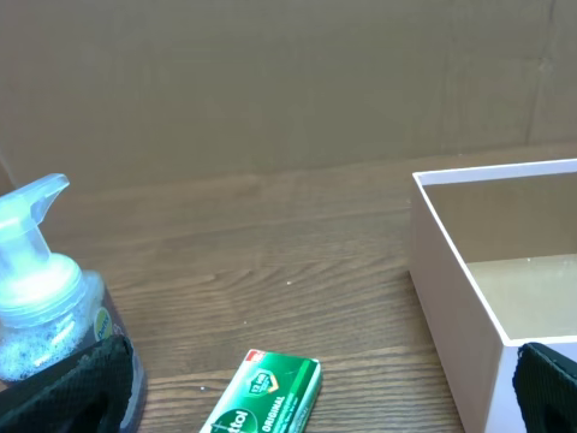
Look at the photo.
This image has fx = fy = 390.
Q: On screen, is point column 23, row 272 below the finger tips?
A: No.
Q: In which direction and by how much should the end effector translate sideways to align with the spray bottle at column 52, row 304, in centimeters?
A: Looks like 14.4 centimeters to the left.
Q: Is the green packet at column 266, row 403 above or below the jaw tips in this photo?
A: In the photo, the green packet at column 266, row 403 is below the jaw tips.
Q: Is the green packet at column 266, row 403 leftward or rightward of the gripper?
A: Hmm, left.
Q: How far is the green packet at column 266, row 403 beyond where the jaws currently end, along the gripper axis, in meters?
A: Around 0.094 meters to go.
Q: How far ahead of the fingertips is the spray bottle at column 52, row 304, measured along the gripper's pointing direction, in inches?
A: About 3.6 inches along the axis.
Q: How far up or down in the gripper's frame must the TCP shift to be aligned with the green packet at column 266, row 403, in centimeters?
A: Go 13.6 centimeters down.
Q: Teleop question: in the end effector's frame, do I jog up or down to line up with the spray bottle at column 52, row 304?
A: It's down in the gripper's frame.
